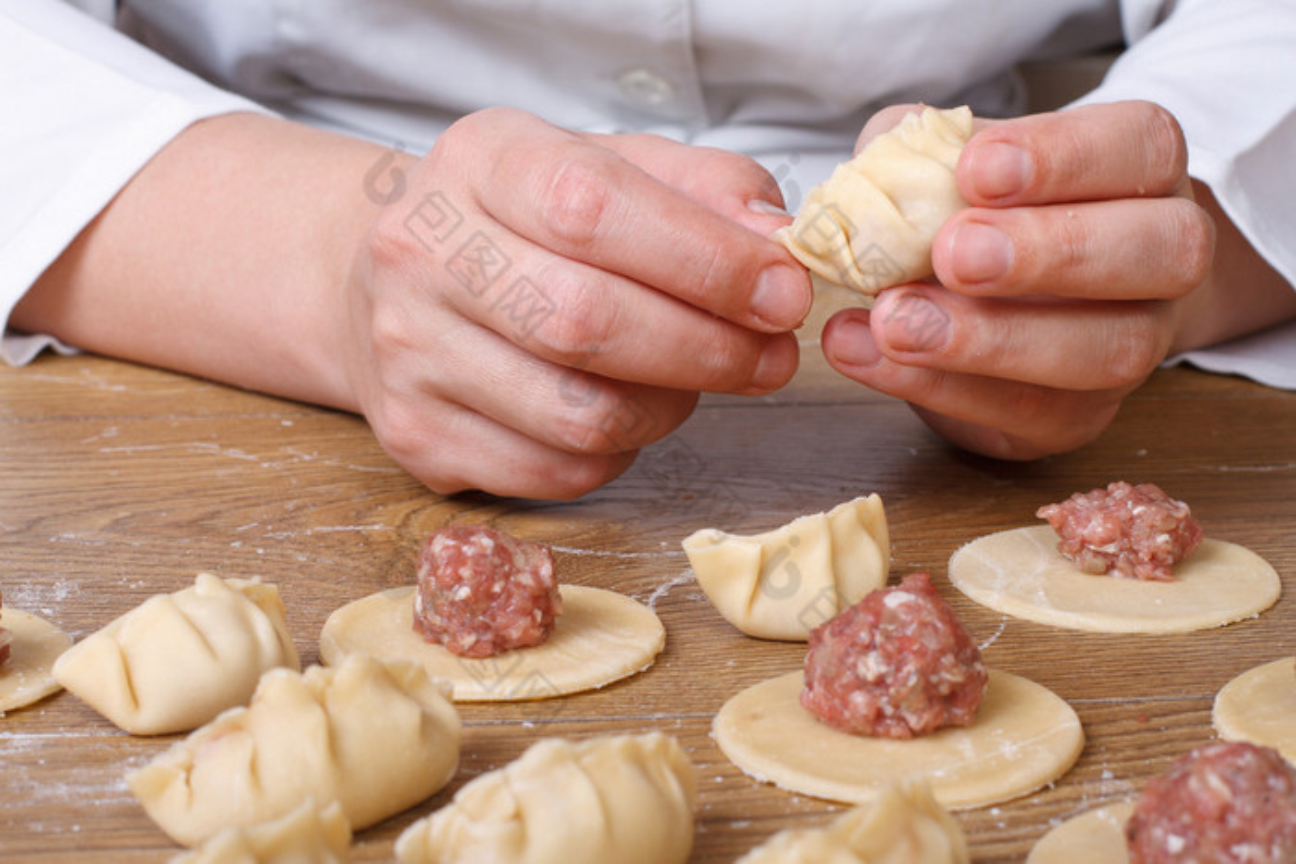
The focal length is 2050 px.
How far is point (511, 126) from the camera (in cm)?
53.3
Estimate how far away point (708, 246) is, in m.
0.507
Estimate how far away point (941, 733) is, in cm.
45.7
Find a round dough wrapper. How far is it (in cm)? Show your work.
Position in the image: (945, 755)
Opposite edges: (719, 744), (1082, 748)
Size in the image = sqrt((1082 - 719)^2 + (748 - 744)^2) = 363 px
Real size ≈ 8.0 cm
Depth = focal length * real size / size in the image = 2050 * 8.0 / 363 = 45.2 cm
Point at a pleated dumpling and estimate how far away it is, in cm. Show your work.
Position in the image: (308, 752)
Opposite edges: (137, 796), (456, 715)
Size in the image = sqrt((456 - 137)^2 + (796 - 715)^2) = 329 px
Real size ≈ 6.9 cm
Depth = focal length * real size / size in the image = 2050 * 6.9 / 329 = 43.0 cm
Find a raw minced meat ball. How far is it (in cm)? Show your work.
Position in the image: (895, 665)
Opposite edges: (806, 678), (980, 654)
Size in the image = sqrt((980 - 806)^2 + (678 - 654)^2) = 176 px
Real size ≈ 3.9 cm
Depth = focal length * real size / size in the image = 2050 * 3.9 / 176 = 45.4 cm
